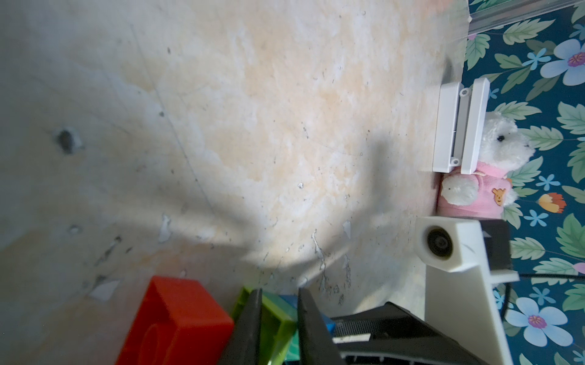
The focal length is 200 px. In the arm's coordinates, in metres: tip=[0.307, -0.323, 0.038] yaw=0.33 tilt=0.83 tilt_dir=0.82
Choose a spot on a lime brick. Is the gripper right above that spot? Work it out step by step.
Lime brick: at (281, 329)
Where the gripper would land: (281, 299)
Gap right in the image ≈ -0.009 m
Gap up in the image ≈ -0.003 m
Image right, in the arm's axes = (cos(yaw), sin(yaw)) = (cos(0.33), sin(0.33)) = (0.946, 0.324)
Image up, in the arm's axes = (-sin(yaw), cos(yaw)) = (-0.324, 0.946)
Move = gap right · image right + gap up · image up = -0.009 · (0.946, 0.324) + (-0.003) · (-0.324, 0.946) = (-0.008, -0.006) m
New position = tip + move = (0.307, -0.323) + (-0.008, -0.006) = (0.299, -0.329) m
Distance to move = √((-0.008)² + (-0.006)²) = 0.010 m
Lined up (within 0.02 m)? 0.010 < 0.02, so yes
